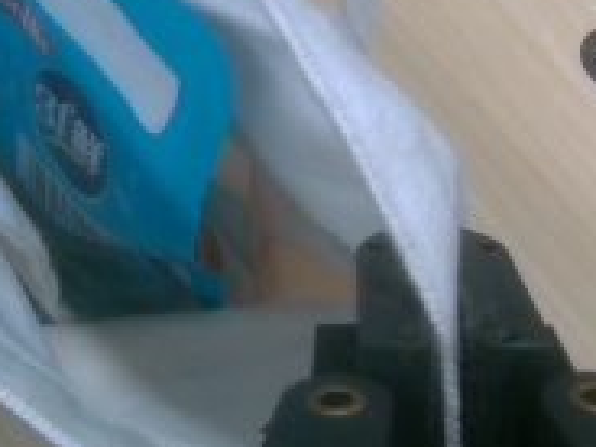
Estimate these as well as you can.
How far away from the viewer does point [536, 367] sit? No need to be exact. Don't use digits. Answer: seven centimetres
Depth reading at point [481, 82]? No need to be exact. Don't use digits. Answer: forty-four centimetres
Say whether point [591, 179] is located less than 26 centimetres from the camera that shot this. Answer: no
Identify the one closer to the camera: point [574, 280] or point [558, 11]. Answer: point [574, 280]
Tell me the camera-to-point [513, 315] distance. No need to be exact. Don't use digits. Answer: eight centimetres
